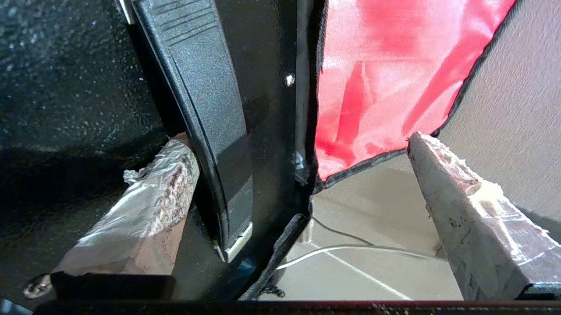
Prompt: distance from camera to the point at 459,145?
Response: 347 millimetres.

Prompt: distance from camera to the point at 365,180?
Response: 509 millimetres.

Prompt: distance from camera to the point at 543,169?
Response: 300 millimetres.

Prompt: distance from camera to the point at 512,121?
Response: 292 millimetres.

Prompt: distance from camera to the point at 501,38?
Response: 256 millimetres.

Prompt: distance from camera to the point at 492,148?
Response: 322 millimetres.

